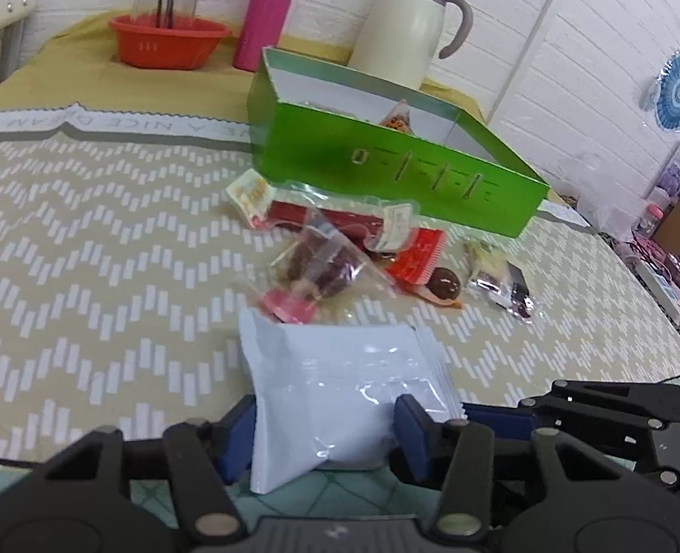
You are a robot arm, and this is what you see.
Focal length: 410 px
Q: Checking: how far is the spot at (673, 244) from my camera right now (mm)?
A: Roughly 1183 millimeters.
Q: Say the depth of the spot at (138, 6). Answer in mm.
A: Roughly 419 millimeters.
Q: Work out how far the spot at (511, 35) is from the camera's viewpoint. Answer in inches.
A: Roughly 28.0 inches.
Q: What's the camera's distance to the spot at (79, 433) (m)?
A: Roughly 0.127 meters.
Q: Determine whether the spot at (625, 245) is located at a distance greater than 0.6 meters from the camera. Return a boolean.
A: True
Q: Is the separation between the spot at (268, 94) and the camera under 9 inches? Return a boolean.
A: False
